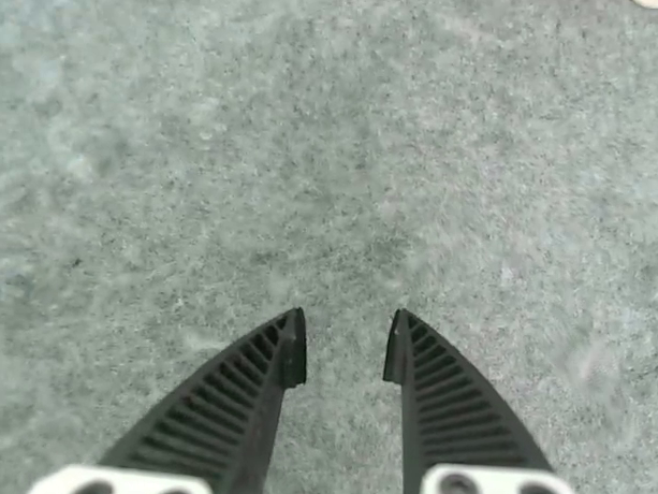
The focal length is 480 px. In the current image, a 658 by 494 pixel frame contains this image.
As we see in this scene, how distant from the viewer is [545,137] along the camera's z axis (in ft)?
0.734

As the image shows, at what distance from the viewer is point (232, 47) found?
7.84 inches

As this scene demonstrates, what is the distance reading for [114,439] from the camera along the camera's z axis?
0.161 meters

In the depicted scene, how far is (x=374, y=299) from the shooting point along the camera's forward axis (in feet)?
0.622

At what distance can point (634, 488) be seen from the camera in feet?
0.635

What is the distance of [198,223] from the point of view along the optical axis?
7.14 inches

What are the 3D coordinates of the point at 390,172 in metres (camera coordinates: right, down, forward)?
(0.026, -0.031, 0.203)

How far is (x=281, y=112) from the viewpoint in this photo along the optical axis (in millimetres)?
198

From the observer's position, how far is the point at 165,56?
19.2cm

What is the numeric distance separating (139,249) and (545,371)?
16.6 cm

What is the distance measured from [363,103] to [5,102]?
0.438 feet

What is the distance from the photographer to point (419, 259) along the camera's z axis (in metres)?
0.197

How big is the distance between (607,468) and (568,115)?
0.157m

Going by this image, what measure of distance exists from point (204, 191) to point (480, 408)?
0.425 feet

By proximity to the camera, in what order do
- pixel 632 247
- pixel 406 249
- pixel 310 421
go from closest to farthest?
pixel 310 421, pixel 406 249, pixel 632 247

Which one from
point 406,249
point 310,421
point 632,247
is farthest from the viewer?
point 632,247

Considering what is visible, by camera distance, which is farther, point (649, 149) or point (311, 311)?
point (649, 149)

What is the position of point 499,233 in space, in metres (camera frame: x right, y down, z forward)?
(0.074, -0.006, 0.207)

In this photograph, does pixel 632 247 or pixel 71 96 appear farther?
pixel 632 247

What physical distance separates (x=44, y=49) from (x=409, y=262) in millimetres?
160

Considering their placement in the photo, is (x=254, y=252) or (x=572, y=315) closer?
(x=254, y=252)

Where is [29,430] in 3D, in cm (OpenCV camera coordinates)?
(-9.5, 5.8, 15.5)
